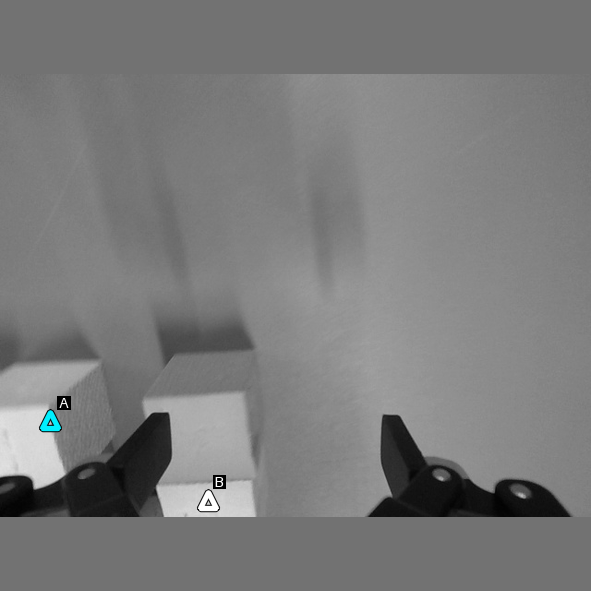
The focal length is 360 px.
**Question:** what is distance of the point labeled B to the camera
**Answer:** Approx. 211 millimetres

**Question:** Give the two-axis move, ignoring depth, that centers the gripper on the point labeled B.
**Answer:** 43 millimetres to the left, 61 millimetres down

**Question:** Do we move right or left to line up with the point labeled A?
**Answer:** Left

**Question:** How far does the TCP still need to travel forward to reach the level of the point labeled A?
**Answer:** Approx. 35 millimetres

